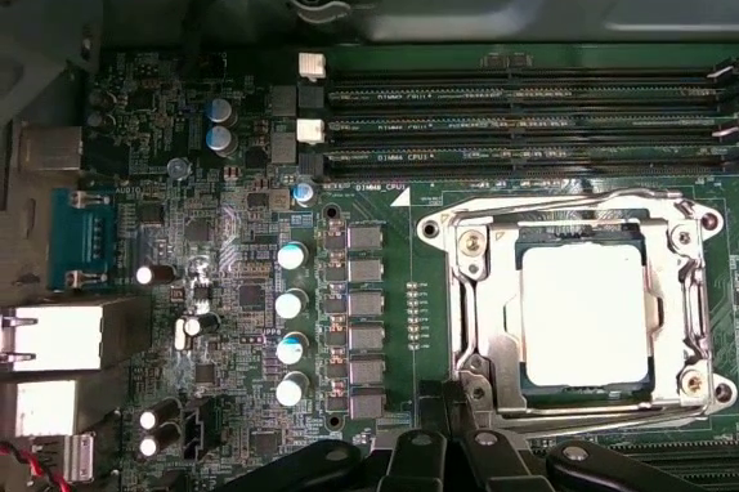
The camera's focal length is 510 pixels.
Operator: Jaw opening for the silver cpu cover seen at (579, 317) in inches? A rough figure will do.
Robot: 3 inches
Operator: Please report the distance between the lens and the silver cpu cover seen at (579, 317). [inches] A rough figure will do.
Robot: 6 inches
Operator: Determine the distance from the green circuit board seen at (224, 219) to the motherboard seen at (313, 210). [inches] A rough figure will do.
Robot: 1 inch
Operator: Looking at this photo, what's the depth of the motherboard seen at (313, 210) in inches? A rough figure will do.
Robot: 7 inches
